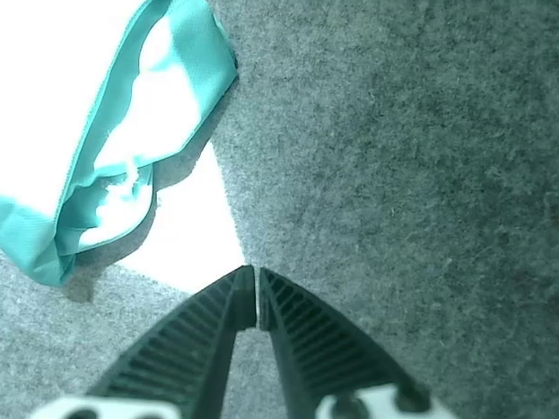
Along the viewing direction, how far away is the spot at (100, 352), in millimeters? 257 millimeters
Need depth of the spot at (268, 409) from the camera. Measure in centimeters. 25.4 centimeters
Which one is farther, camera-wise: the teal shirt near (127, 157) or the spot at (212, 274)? the spot at (212, 274)
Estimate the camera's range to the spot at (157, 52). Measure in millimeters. 210 millimeters
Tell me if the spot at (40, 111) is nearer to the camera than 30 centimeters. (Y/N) Y
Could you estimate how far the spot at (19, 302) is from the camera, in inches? 10.1 inches
